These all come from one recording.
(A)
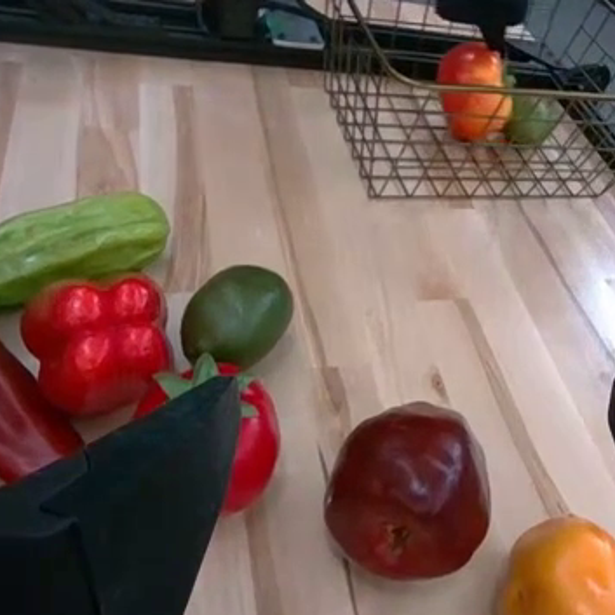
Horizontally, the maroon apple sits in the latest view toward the right.
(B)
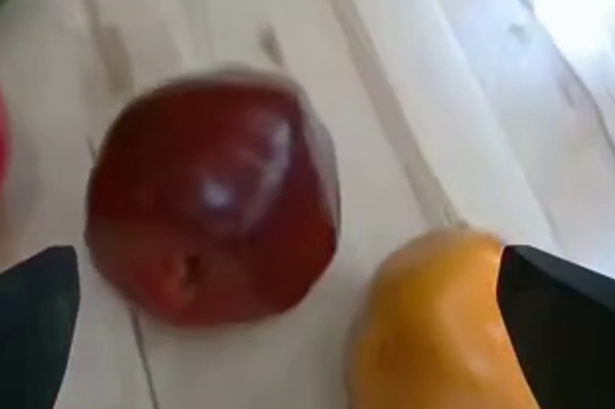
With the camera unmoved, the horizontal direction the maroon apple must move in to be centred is right.
